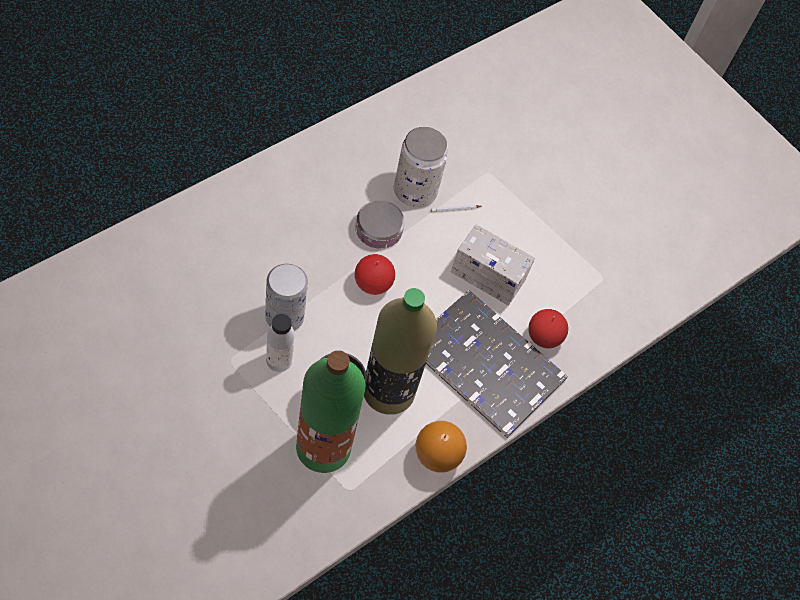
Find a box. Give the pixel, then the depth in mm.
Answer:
(492, 264), 1869 mm

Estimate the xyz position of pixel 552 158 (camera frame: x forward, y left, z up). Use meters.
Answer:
(2.096, -0.291, 0.270)

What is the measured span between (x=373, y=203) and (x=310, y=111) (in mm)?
1191

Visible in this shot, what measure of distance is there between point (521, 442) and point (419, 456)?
975 mm

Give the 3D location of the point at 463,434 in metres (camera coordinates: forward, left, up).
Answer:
(1.731, -0.100, -0.212)

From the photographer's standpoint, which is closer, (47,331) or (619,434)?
(47,331)

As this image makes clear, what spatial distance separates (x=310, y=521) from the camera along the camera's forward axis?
1689 mm

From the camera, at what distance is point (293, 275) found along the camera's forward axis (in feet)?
5.766

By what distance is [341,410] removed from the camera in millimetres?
1528

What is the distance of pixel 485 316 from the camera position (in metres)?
1.891

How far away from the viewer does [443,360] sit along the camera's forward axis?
6.032 feet

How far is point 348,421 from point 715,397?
1.492 meters

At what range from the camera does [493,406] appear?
1808mm

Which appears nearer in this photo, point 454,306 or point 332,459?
point 332,459

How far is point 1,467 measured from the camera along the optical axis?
167.0 centimetres

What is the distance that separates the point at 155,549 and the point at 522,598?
108.7 cm

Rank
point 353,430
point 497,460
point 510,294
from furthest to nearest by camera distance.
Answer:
point 497,460 > point 510,294 > point 353,430

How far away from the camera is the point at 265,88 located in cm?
309.0
